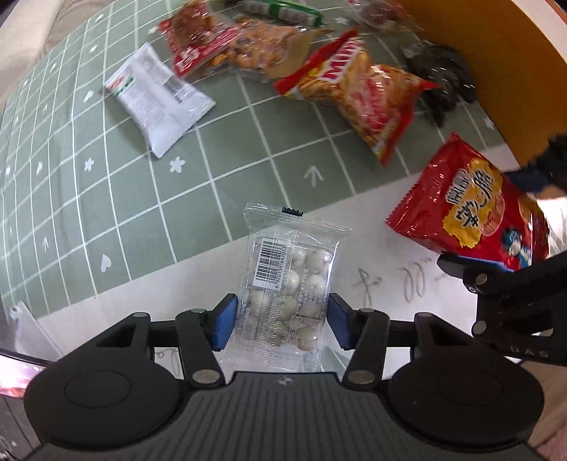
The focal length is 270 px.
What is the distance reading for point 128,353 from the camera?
0.062 meters

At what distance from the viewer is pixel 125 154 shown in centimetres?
19.8

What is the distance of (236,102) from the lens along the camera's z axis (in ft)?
0.639

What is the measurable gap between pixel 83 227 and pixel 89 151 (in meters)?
0.076

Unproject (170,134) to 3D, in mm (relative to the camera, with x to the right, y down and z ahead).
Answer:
(-94, -84, 191)

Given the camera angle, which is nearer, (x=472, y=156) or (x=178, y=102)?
(x=472, y=156)

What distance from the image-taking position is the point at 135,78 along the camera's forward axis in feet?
0.646

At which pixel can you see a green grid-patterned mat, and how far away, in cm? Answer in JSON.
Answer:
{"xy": [106, 184], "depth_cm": 19.8}

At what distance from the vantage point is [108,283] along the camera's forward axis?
19.2 centimetres

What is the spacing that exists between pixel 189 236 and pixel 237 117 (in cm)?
10.1

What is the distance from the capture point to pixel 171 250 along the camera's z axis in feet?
0.625

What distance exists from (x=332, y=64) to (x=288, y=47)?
0.191 feet

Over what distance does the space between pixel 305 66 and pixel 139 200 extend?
0.543ft

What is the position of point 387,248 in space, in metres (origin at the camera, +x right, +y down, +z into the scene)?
(0.074, 0.009, 0.181)

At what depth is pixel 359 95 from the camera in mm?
142

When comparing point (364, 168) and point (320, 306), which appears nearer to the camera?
point (320, 306)

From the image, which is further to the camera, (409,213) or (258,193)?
(258,193)

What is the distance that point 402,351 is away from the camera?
0.580ft
